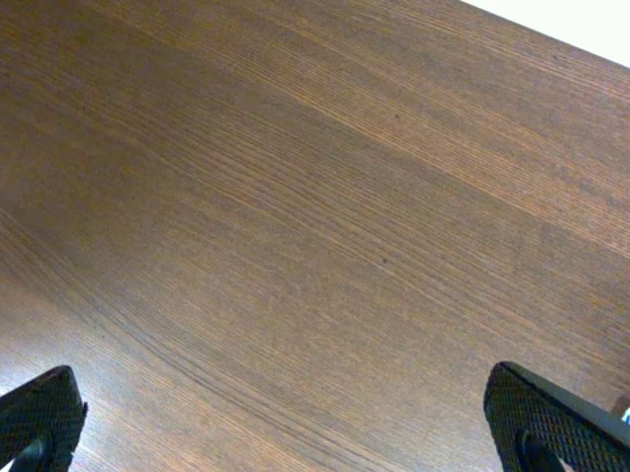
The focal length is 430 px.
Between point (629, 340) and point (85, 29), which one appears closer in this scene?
point (629, 340)

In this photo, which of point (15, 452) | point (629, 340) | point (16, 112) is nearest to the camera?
point (15, 452)

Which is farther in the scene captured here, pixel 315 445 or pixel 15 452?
pixel 315 445

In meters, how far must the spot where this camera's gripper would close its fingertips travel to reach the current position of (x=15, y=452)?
0.05

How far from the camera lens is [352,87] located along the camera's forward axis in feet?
1.29

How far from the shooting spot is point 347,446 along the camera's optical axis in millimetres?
364

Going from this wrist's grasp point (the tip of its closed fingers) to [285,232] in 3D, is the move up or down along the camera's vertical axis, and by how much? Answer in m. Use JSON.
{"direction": "up", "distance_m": 0.037}

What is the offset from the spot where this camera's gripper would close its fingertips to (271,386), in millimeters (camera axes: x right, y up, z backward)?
(-32, -98, -278)

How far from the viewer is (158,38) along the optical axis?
1.350 feet

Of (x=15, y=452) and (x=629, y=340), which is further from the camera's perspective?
(x=629, y=340)

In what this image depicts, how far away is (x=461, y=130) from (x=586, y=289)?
6.62 inches

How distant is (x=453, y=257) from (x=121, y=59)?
37.0cm

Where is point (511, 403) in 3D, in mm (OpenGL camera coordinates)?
(40, -34, -89)

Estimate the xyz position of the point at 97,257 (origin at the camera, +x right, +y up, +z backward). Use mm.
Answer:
(-208, -21, -394)

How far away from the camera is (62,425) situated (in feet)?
0.28

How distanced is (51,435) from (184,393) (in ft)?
1.05

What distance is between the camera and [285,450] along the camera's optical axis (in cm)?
36.7

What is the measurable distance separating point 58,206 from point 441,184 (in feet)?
1.19

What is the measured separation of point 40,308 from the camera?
1.290 ft

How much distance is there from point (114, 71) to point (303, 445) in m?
0.40

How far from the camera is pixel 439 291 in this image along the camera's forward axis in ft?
1.22

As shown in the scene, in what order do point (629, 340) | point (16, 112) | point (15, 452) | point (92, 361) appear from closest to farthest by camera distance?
point (15, 452) < point (629, 340) < point (92, 361) < point (16, 112)

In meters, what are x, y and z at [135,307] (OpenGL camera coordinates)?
(-0.168, -0.067, -0.387)

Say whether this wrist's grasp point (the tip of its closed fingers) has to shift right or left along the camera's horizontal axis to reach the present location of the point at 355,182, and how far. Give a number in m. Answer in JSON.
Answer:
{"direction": "right", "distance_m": 0.042}

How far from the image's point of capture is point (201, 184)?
394 mm

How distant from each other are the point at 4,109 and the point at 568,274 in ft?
1.83

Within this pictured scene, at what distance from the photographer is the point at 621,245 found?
14.41 inches
